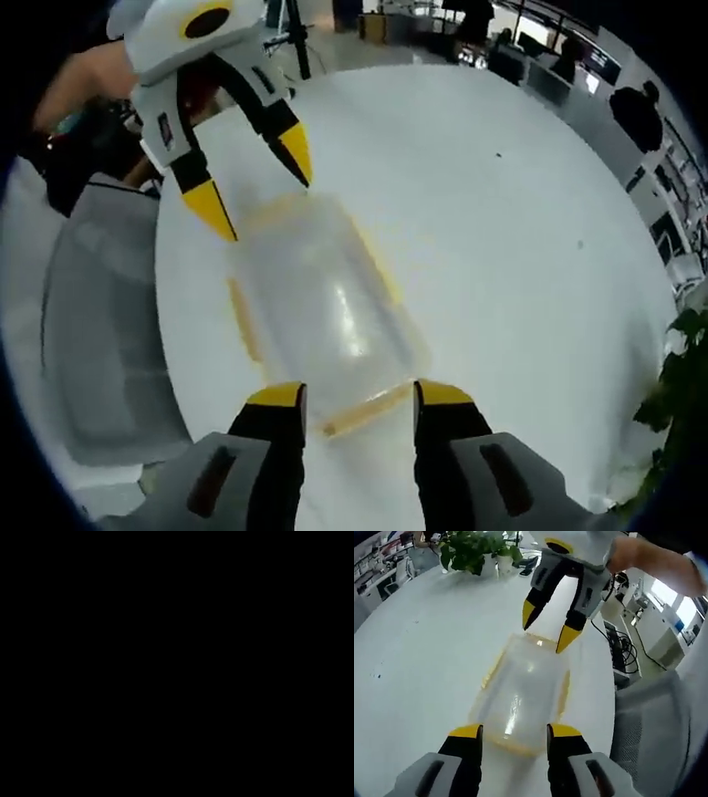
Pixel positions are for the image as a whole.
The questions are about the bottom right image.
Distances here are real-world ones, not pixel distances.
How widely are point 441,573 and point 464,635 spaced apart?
27.45 inches

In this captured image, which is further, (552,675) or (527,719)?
(552,675)

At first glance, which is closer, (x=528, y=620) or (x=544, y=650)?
(x=528, y=620)

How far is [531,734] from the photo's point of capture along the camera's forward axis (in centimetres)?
20.6

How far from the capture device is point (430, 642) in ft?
0.896

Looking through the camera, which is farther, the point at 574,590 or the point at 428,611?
the point at 574,590

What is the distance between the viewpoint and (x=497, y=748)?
0.184m

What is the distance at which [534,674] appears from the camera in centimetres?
27.1

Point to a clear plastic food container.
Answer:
[524, 692]

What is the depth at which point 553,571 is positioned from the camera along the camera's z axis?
0.145 meters

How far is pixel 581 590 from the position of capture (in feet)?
0.441

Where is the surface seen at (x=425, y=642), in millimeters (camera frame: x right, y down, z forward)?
(-280, -56, 271)

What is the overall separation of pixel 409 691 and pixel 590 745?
390 millimetres

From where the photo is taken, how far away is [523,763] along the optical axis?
6.92 inches

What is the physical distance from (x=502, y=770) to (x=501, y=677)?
6.88 inches

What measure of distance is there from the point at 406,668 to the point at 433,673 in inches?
3.69

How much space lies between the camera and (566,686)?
0.266 m

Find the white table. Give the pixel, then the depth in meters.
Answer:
(418, 654), 0.249 meters

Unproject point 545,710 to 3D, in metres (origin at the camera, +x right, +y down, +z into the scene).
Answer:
(0.028, 0.084, 0.234)
